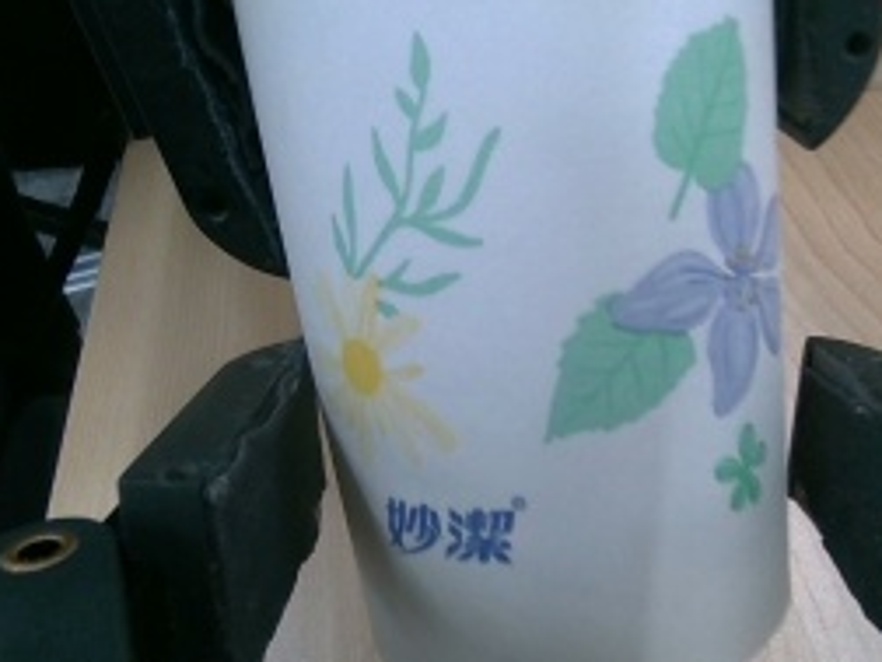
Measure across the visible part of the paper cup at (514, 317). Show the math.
Physical size ≈ 4.2 cm
Endpoints: (304, 326), (777, 308)
Apparent size = √((777 − 304)² + (326 − 308)²) = 473 px
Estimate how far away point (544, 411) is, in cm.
6.1
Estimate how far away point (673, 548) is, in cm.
6.6
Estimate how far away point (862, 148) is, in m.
0.250
